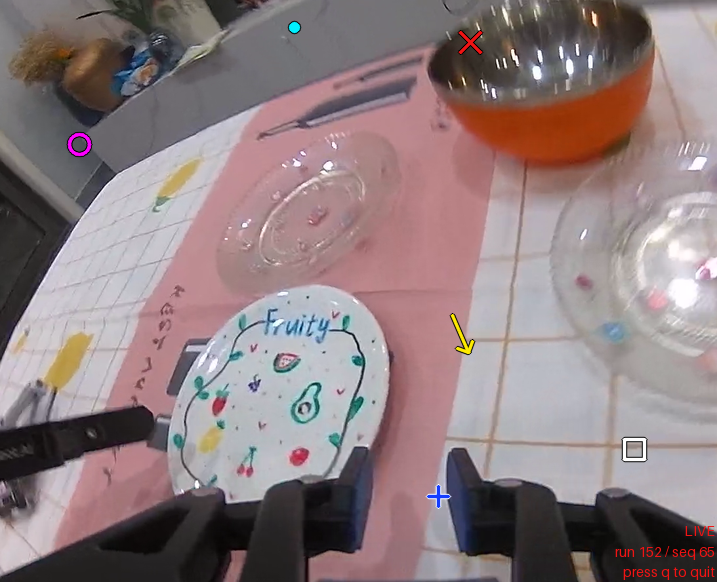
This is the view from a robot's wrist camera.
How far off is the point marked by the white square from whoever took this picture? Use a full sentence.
Relative to the camera, the point marked by the white square sits at a depth of 16.0 cm.
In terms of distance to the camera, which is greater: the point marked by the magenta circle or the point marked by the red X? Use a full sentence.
Looking at the point marked by the magenta circle and the point marked by the red X, the one further back is the point marked by the magenta circle.
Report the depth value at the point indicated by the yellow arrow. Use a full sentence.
The point indicated by the yellow arrow appears at a camera distance of 22.5 cm.
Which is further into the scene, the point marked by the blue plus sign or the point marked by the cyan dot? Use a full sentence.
Of the point marked by the blue plus sign and the point marked by the cyan dot, the more remote from the camera is the point marked by the cyan dot.
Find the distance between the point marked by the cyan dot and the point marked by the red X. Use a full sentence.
Going straight from the point marked by the cyan dot to the point marked by the red X covers 142.3 cm.
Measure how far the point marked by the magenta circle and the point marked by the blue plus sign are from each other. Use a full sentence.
The straight-line distance between the point marked by the magenta circle and the point marked by the blue plus sign is 276.2 cm.
